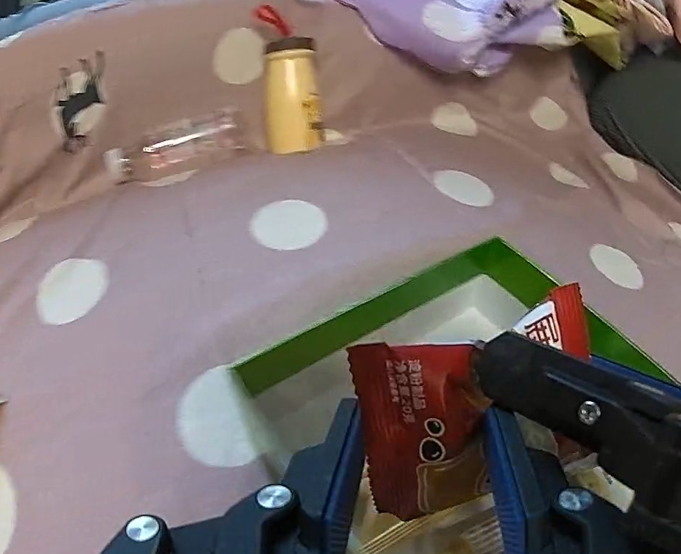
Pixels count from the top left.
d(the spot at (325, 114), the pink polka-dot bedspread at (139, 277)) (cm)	31.0
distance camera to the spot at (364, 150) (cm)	51.3
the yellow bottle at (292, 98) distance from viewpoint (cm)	48.2
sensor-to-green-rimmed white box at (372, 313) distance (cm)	25.6
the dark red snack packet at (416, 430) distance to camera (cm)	11.1
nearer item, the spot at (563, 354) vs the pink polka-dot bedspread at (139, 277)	spot at (563, 354)
